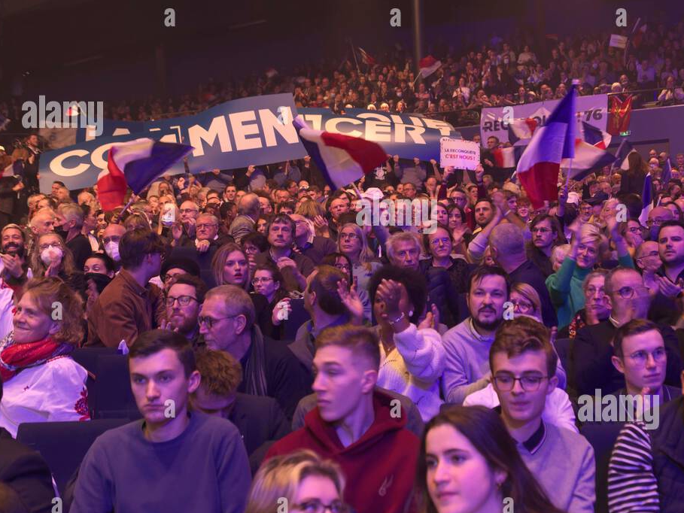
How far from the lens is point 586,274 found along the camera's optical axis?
20.4 ft

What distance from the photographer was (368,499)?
3.42 m

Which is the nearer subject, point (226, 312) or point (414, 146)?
point (226, 312)

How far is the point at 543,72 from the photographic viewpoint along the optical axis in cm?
2030

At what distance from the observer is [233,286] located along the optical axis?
192 inches

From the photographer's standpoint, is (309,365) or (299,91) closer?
(309,365)

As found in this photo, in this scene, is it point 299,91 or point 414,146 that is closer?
point 414,146

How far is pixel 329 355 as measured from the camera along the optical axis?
11.7 feet

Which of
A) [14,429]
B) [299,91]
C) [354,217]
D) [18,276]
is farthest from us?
[299,91]

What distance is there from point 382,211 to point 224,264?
87.7 inches

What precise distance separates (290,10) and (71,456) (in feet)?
69.6

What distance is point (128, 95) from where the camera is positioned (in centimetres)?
2434

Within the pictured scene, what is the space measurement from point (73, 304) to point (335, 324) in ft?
4.30

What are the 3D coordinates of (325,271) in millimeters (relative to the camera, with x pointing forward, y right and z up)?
(5091, -82, -77)

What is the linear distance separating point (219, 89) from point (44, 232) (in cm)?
1594

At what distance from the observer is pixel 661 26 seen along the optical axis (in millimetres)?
20915

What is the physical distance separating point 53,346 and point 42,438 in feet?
1.28

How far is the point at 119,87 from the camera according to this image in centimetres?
2432

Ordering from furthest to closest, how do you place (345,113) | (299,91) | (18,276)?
1. (299,91)
2. (345,113)
3. (18,276)

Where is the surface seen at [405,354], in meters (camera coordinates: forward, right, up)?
(4.48, 0.28, -0.43)

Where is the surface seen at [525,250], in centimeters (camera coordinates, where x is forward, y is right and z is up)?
(706, 129, 4)

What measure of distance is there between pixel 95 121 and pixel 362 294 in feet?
32.4

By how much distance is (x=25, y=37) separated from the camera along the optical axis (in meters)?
23.2
